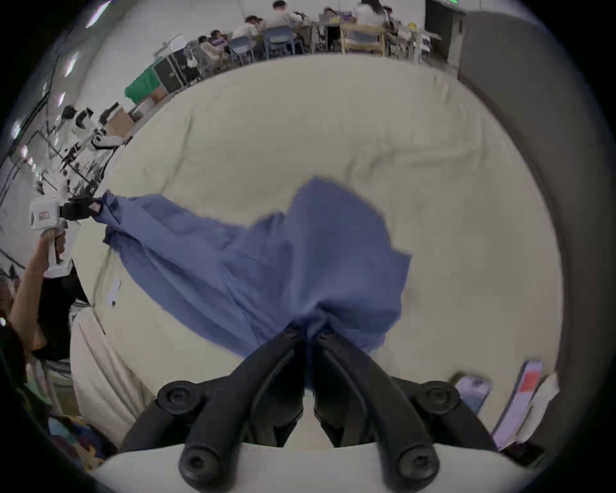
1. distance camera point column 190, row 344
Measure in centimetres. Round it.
About 21 cm
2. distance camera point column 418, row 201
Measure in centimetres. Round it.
About 22 cm
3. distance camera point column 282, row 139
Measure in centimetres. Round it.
About 30 cm
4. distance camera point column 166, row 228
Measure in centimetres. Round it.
About 26 cm
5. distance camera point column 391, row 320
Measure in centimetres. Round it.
About 17 cm
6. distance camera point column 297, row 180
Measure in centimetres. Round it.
About 26 cm
